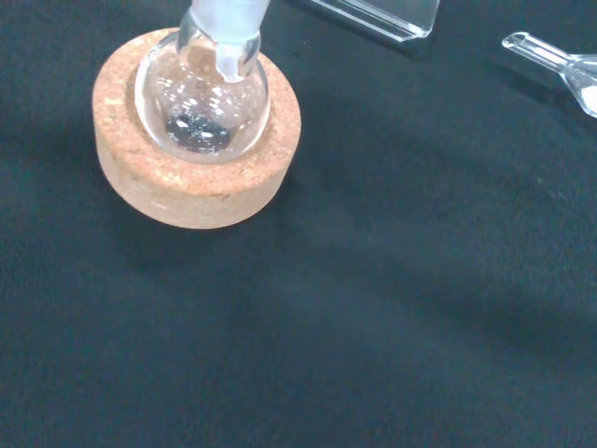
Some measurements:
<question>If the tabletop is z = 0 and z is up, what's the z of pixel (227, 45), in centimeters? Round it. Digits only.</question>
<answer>7</answer>
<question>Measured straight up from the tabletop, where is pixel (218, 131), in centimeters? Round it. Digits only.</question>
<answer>4</answer>
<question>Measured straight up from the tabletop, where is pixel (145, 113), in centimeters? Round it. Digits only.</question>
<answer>3</answer>
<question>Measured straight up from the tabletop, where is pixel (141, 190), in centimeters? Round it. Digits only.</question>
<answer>2</answer>
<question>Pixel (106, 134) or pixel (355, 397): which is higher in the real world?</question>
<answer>pixel (106, 134)</answer>
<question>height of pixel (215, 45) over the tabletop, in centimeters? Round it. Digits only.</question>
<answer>7</answer>
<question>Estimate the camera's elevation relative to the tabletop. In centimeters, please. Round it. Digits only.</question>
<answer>21</answer>
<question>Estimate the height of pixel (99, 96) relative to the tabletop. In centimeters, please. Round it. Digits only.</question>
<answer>3</answer>
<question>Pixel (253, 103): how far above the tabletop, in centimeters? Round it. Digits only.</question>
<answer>4</answer>
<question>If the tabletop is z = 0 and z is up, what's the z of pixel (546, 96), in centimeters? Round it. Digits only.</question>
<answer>0</answer>
